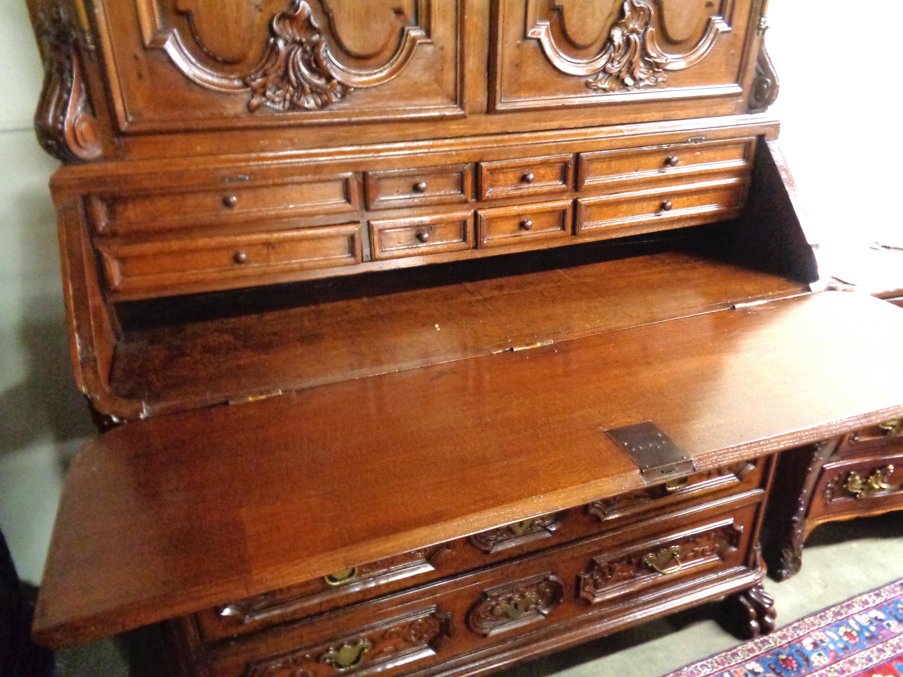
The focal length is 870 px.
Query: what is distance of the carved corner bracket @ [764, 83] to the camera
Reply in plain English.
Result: Measured from the camera, the carved corner bracket @ [764, 83] is 172 cm away.
